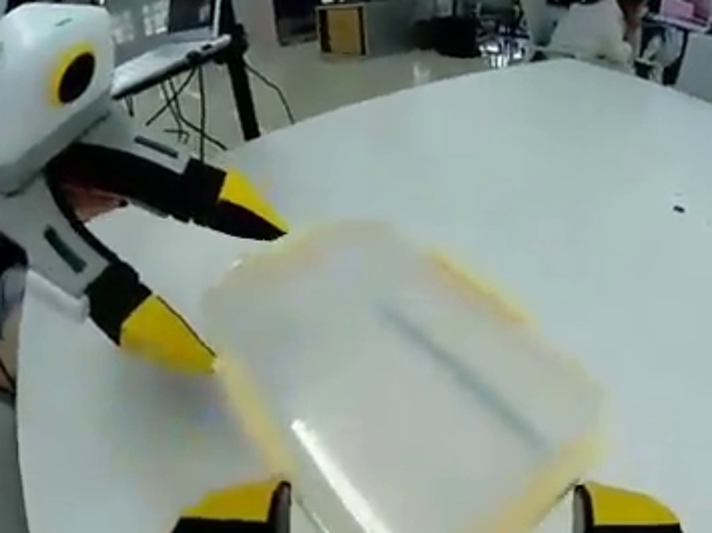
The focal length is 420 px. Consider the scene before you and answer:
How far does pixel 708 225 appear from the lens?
0.987 feet

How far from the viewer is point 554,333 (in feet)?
0.774

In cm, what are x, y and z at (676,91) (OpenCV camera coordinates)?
(70.4, -41.8, 69.0)

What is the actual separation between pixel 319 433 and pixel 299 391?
0.100 ft

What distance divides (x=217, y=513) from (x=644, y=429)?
0.206 m

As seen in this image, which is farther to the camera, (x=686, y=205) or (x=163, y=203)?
(x=686, y=205)

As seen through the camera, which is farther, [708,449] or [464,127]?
[464,127]

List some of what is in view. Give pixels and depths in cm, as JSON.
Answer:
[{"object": "stand", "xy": [241, 85], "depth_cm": 76.4}, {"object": "container", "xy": [404, 391], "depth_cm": 20.7}]

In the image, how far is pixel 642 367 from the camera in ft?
0.663

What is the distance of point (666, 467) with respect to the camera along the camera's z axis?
0.151 m

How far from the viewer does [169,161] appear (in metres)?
0.207

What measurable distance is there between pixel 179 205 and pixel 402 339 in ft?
0.474

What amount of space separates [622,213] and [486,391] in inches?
9.66

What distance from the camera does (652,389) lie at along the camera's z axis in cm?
18.9

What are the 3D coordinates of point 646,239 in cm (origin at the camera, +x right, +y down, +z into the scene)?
(24.3, -2.6, 29.5)

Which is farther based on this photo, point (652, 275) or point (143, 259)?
point (143, 259)

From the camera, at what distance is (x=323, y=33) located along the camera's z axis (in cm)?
437.4

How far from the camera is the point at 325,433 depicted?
7.65 inches
